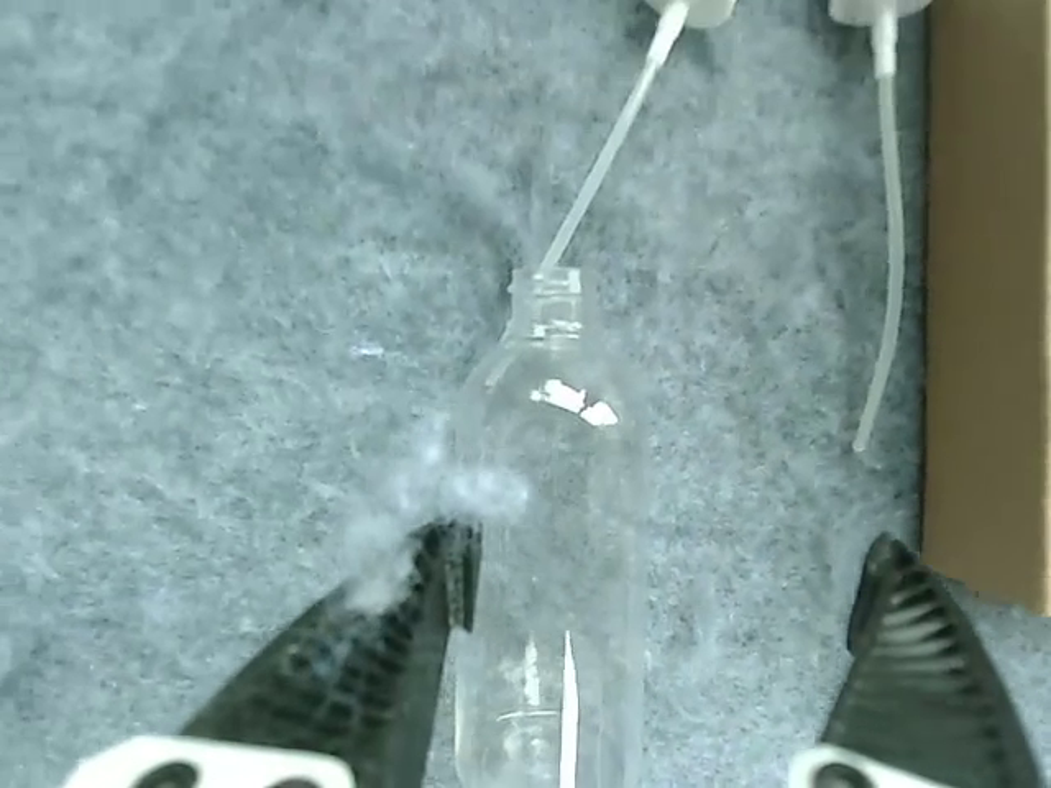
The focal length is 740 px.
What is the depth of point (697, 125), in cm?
17.9
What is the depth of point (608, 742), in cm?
18.9
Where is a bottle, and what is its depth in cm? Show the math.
Pixel: (549, 660)
Opposite edges: (482, 528), (641, 527)
Span in pixels = √((641 - 482)² + (528 - 527)²) = 159 px
Real span ≈ 4.0 cm
Depth = focal length · real span / span in pixels = 740 · 4.0 / 159 = 18.6 cm
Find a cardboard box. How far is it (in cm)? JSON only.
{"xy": [987, 508], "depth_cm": 16.9}
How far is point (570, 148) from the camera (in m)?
0.175
